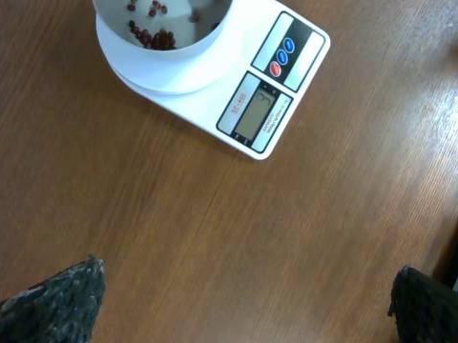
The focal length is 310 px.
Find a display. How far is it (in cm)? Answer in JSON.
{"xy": [262, 101], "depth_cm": 31.7}
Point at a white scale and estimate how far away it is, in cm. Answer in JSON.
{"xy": [232, 89], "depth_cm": 31.2}
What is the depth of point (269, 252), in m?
0.327
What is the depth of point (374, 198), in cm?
33.2
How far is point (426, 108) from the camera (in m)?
0.339
